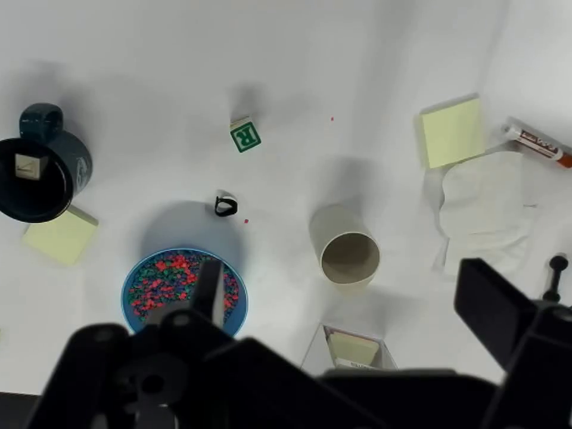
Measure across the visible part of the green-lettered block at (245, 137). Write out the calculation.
True span ≈ 3.7 cm
Opposite edges: (238, 120), (250, 148)
Span in pixels = sqrt((250 - 238)^2 + (148 - 120)^2) = 30 px
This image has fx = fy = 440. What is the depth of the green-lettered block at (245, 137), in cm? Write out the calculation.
Distance = focal length * true span / span in pixels = 440 * 3.7 / 30 = 54.3 cm
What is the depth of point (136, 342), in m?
0.113
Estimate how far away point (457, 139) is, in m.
0.603
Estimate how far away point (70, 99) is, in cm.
56.9
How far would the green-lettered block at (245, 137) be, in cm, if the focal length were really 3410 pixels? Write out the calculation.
Distance = focal length * true span / span in pixels = 3410 * 3.7 / 30 = 420.6 cm
